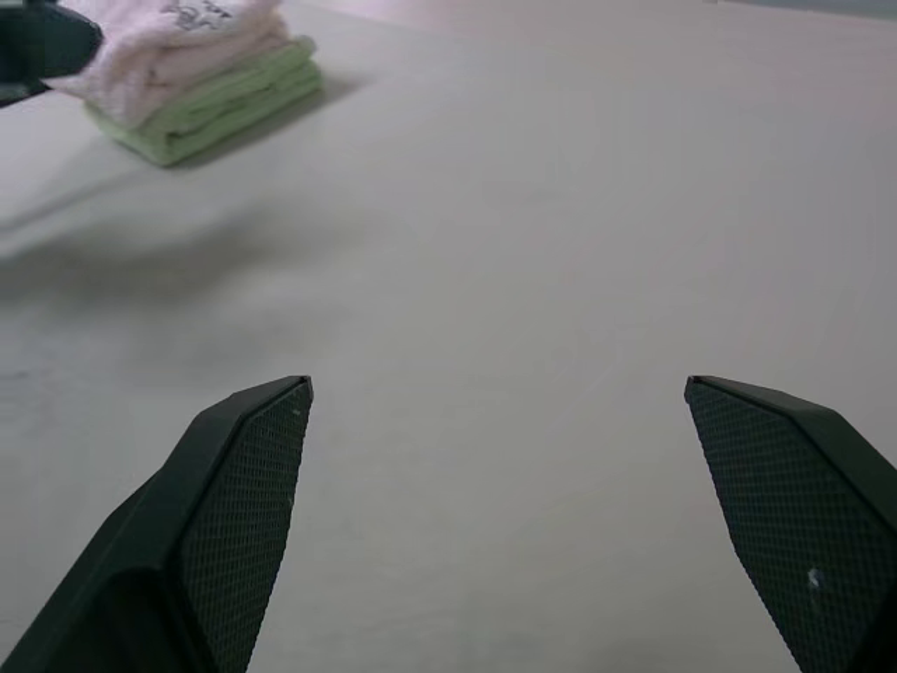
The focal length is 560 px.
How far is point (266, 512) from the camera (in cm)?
7.9
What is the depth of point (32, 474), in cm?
21.8
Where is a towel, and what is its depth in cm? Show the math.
Position in the image: (222, 105)
Endpoints: (114, 139), (320, 75)
Apparent size = √((320 − 114)² + (139 − 75)²) = 216 px
True size ≈ 17.1 cm
Depth = focal length × true size / apparent size = 560 × 17.1 / 216 = 44.3 cm
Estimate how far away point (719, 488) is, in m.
0.09
